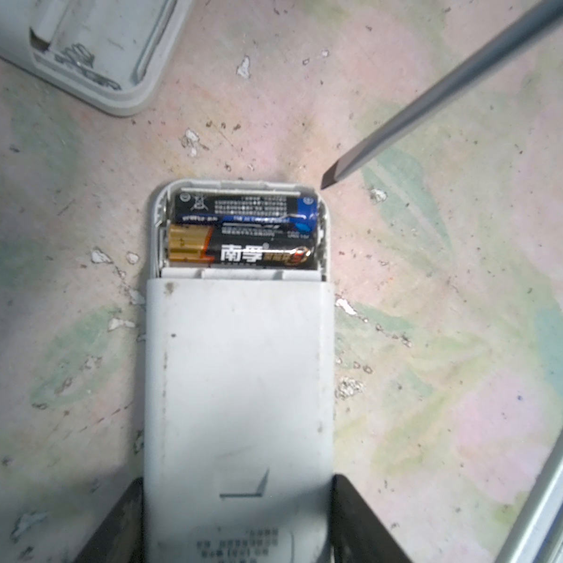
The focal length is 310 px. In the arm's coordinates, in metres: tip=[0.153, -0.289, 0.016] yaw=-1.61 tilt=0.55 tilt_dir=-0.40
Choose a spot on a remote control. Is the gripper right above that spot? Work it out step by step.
Remote control: at (237, 370)
Going straight down, the gripper lands at: (234, 491)
Error right in the picture ≈ -0.001 m
Error up in the picture ≈ 0.034 m
Picture right, in the arm's axes = (cos(yaw), sin(yaw)) = (cos(-1.61), sin(-1.61)) = (-0.039, -0.999)
Picture up, in the arm's axes = (-sin(yaw), cos(yaw)) = (0.999, -0.039)
Move = error right × picture right + error up × picture up = -0.001 × (-0.039, -0.999) + 0.034 × (0.999, -0.039) = (0.034, 0.000) m
New position = tip + move = (0.153, -0.289) + (0.034, 0.000) = (0.187, -0.289) m
Distance to move = √(0.034² + 0.000²) = 0.034 m
Lined up (within 0.02 m)? 0.034 ≥ 0.02, so no
